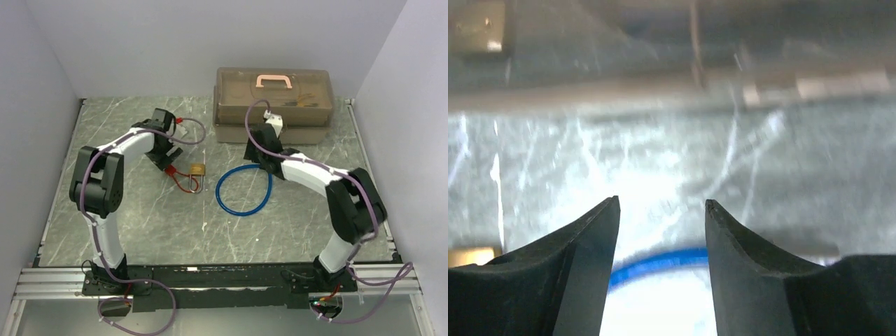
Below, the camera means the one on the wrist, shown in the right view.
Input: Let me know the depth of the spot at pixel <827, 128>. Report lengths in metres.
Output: about 0.205 m
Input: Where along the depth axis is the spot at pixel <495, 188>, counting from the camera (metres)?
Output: about 0.264 m
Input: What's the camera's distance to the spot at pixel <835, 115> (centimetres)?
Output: about 20.4 cm
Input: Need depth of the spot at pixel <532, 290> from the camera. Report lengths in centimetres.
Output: about 6.1 cm
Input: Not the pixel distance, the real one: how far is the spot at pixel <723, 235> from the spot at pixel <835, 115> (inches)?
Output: about 6.0 in
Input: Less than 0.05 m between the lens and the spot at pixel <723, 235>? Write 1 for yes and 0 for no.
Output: 0
